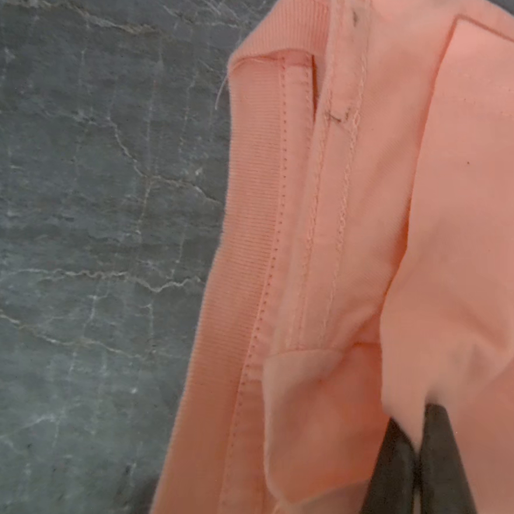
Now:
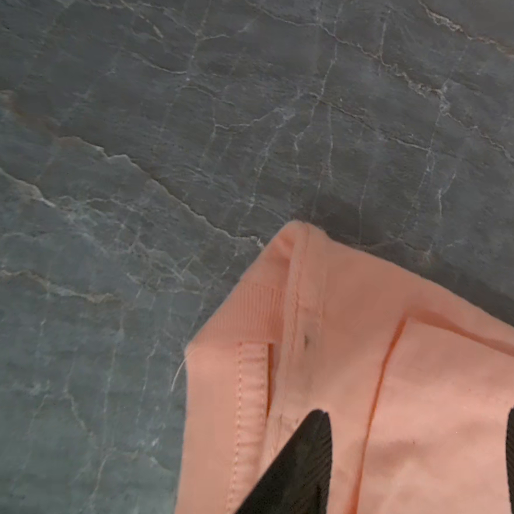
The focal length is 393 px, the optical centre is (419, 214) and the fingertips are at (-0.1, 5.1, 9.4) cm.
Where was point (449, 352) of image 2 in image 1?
[504, 59]
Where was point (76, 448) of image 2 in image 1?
[122, 175]
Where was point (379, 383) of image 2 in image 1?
[429, 96]
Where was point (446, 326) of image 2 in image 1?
[499, 35]
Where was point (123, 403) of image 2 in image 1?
[165, 132]
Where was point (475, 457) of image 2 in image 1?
out of view
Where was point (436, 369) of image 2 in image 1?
[490, 78]
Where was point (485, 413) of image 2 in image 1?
out of view
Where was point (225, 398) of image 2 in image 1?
[268, 117]
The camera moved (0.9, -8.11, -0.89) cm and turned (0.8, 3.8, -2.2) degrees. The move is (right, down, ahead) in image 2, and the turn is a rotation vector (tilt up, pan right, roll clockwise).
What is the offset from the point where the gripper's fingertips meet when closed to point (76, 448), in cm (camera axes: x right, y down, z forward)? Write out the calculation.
In image 1: (122, 175)
Lens distortion: small
Without the rotation = (122, 175) rotated by (-0.8, -3.8, 2.2) degrees = (81, 166)
Shift in y = 166 - 448 = -282 px
Pixels from centre = 166 - 214 = -48 px
Depth = (focal length * move down - pixels from centre * move ahead) / shift = (393 * (-8.11) - (-48) * (-0.89)) / (-282) = (-3187.23 - 42.72) / (-282) = -3229.95 / (-282) = 11.5 cm
Right of the camera ≈ -10.1 cm
Down from the camera ≈ 6.5 cm
From the fingertips = (right, down, depth) - fingertips = (-10.1, 6.5, 11.5) - (-0.1, 5.1, 9.4) = (-10.0, 1.4, 2.1) cm
Between the fingers? no
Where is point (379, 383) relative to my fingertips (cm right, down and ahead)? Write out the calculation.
In image 1: (429, 96)
Lens distortion: small
Without the rotation = (429, 96) rotated by (-0.8, -3.8, 2.2) degrees = (407, 102)
Shift in y = 102 - 383 = -281 px
Pixels from centre = 102 - 214 = -112 px
Depth = (focal length * move down - pixels from centre * move ahead) / shift = (393 * (-8.11) - (-112) * (-0.89)) / (-281) = (-3187.23 - 99.68) / (-281) = -3286.91 / (-281) = 11.7 cm
Right of the camera ≈ -1.2 cm
Down from the camera ≈ 4.7 cm
From the fingertips = (right, down, depth) - fingertips = (-1.2, 4.7, 11.7) - (-0.1, 5.1, 9.4) = (-1.1, -0.4, 2.3) cm
Between the fingers? no
